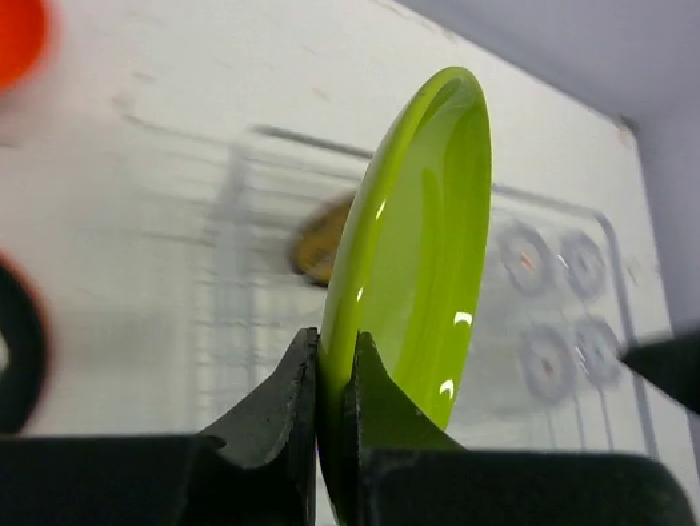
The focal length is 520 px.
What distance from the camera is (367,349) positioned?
11.8cm

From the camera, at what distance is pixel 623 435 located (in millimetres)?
637

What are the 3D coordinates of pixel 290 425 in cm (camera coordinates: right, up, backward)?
(-0.9, -2.6, -8.2)

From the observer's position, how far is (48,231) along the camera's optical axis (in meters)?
0.336

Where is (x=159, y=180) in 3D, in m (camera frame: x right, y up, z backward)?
(-0.140, 0.060, -0.386)

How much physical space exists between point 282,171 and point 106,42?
16.0 cm

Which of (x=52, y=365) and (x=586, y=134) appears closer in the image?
(x=52, y=365)

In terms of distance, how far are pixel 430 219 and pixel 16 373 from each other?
0.246 m

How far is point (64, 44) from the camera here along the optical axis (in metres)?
0.373

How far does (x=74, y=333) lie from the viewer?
32.8 cm

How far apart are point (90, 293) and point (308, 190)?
0.198 meters

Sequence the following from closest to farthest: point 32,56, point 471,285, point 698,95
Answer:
point 471,285, point 32,56, point 698,95

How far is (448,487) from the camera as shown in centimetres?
3.5

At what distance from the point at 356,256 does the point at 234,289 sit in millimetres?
301

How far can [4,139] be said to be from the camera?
33.6 cm

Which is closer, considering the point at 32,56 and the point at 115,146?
the point at 32,56

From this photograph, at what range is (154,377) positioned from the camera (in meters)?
0.347
